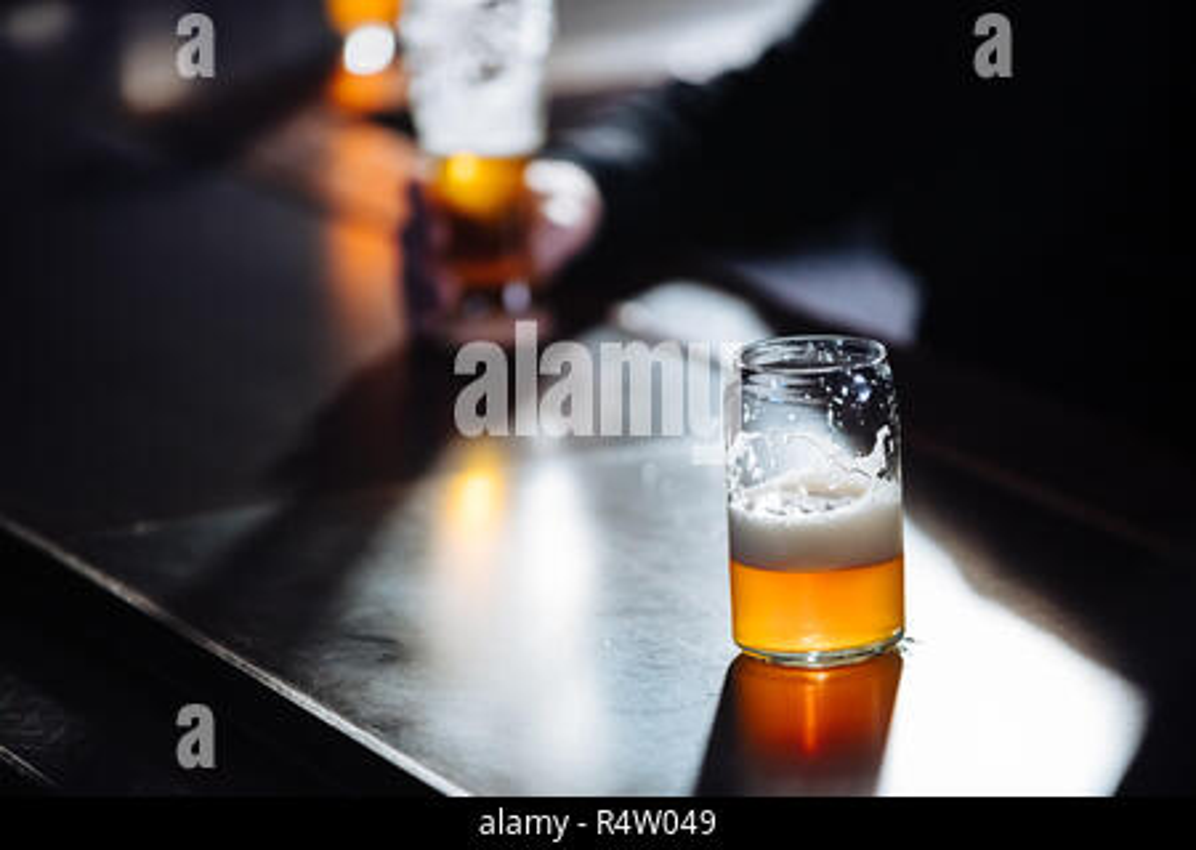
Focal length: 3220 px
1. Estimate the camera's range to the beer foam seen at (817, 521). (in feet)
4.1 feet
2. Give me a length estimate for the glass rim seen at (822, 343). (in feet)
0.2 feet
3. In actual size, not how it looks in the picture, is the glass of beer seen at (814, 500) or the beer foam seen at (817, 521) bigger?
The glass of beer
4. For the glass of beer seen at (814, 500), is its width over 0.5 feet?
No
5. The glass of beer seen at (814, 500) — depth? (in feet)
4.1 feet
